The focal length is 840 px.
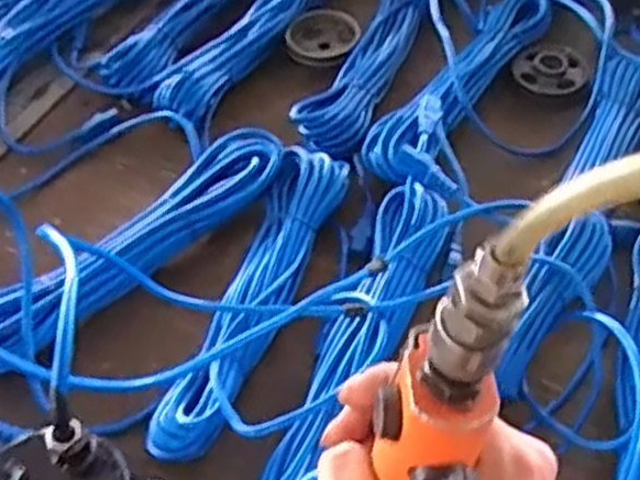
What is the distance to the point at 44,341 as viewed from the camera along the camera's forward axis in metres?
0.760

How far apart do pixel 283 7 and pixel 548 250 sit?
0.502 metres

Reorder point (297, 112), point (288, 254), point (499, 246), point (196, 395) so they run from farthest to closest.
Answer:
point (297, 112) > point (288, 254) > point (196, 395) > point (499, 246)

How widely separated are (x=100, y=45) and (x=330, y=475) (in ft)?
2.837

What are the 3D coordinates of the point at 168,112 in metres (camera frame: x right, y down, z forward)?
(-0.165, -0.140, 0.936)

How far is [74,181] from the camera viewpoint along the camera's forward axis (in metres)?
0.942

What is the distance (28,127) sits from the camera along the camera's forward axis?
3.267 feet

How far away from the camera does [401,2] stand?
107.0 cm

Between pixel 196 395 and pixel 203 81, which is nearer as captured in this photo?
pixel 196 395

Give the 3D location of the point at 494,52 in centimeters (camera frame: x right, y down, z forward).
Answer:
(20.5, -22.1, 98.4)

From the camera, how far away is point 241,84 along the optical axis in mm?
1006

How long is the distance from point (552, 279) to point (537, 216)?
533 millimetres

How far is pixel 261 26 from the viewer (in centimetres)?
102.6

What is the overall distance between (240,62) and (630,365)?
574mm

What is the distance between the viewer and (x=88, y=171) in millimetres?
947

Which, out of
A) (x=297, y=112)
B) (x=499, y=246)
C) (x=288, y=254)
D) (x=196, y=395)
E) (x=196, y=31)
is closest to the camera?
(x=499, y=246)

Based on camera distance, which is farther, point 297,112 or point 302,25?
point 302,25

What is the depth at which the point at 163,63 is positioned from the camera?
1016 mm

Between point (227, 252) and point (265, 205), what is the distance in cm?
6.0

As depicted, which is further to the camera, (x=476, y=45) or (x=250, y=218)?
(x=476, y=45)

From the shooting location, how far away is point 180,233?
0.816m

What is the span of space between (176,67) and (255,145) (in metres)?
0.201

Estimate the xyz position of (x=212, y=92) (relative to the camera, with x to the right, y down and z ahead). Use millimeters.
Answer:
(-121, -167, 970)
